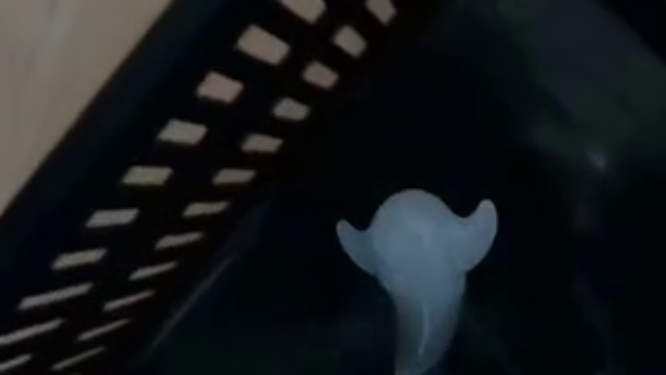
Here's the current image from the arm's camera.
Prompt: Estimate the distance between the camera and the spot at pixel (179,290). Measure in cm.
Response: approximately 12.0 centimeters

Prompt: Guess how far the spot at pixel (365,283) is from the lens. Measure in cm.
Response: approximately 10.4 centimeters

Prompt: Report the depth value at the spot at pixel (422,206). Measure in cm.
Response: approximately 10.4 centimeters

